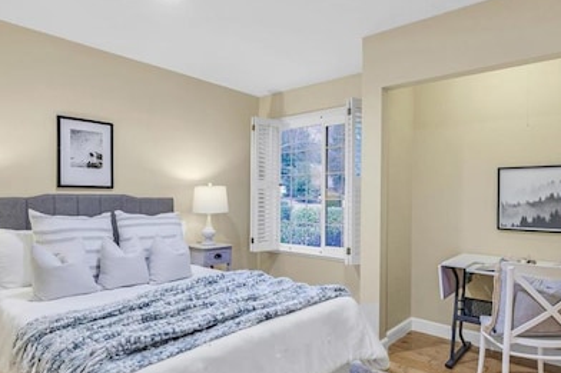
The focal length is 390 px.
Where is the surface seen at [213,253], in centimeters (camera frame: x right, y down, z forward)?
(-70, 71, 402)

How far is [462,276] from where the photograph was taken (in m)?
3.16

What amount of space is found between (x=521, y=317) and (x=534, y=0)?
1996 mm

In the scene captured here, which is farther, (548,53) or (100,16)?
(100,16)

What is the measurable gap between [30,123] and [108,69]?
86 cm

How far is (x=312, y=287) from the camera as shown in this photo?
8.55ft

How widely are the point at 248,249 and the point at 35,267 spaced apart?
9.03 feet

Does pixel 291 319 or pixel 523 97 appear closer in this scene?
pixel 291 319

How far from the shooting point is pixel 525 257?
10.8ft

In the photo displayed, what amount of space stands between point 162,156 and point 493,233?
128 inches

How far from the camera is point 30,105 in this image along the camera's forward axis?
10.3 ft

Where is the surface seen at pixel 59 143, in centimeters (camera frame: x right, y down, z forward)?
(-187, -36, 330)

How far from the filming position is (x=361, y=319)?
2.49 metres

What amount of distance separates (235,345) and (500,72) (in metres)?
3.25

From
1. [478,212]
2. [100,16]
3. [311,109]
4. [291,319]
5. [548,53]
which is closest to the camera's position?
[291,319]

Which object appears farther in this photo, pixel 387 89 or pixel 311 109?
pixel 311 109

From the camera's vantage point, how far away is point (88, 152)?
11.4ft

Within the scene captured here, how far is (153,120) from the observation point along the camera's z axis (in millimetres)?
4001

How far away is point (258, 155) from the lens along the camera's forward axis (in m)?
4.72

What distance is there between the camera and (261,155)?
475cm

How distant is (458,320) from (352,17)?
8.20 feet

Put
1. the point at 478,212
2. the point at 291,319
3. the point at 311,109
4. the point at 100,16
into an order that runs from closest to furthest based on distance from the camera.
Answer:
the point at 291,319, the point at 100,16, the point at 478,212, the point at 311,109

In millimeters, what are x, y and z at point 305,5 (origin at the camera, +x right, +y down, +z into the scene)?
(171, -1268, 2822)
